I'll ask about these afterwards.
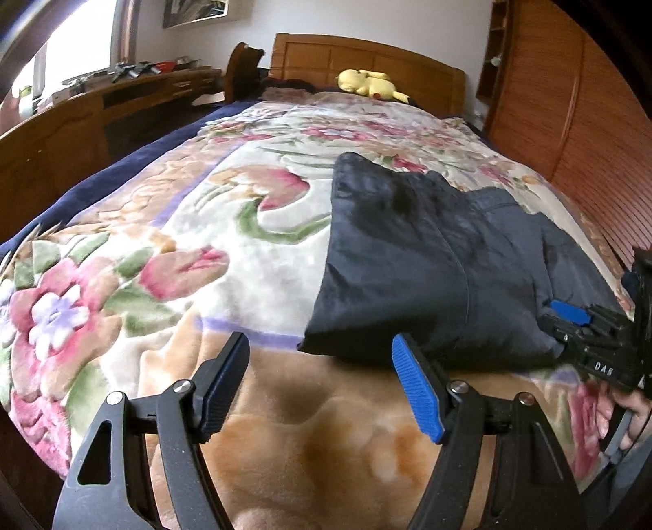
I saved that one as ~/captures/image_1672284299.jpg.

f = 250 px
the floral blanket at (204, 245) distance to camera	218 mm
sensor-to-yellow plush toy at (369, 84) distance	1186 mm
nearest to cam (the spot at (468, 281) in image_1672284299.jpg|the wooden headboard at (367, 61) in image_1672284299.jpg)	the spot at (468, 281) in image_1672284299.jpg
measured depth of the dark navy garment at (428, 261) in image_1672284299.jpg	158 mm
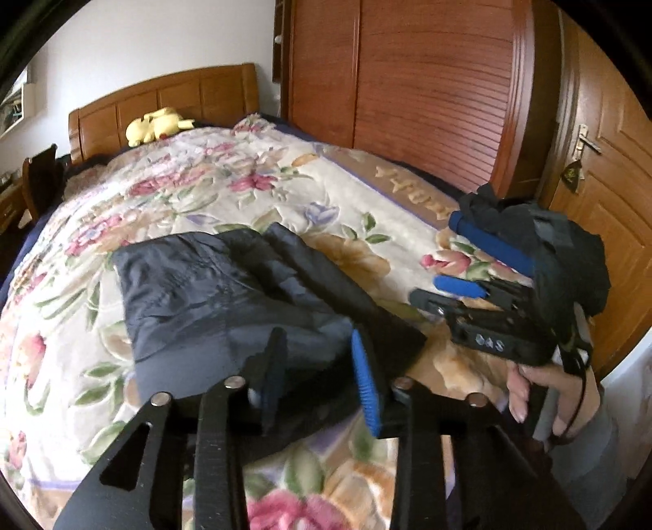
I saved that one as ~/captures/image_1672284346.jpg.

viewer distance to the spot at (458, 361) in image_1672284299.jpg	137 mm
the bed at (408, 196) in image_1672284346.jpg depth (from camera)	535 mm
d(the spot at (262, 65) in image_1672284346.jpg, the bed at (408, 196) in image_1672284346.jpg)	1737 mm
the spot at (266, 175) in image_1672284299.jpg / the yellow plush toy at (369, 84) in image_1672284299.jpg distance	1367 mm
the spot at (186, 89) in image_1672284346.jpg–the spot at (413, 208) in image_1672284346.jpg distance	1668 mm
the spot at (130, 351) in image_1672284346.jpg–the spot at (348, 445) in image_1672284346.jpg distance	298 mm
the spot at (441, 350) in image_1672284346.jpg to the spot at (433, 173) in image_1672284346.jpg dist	640 mm
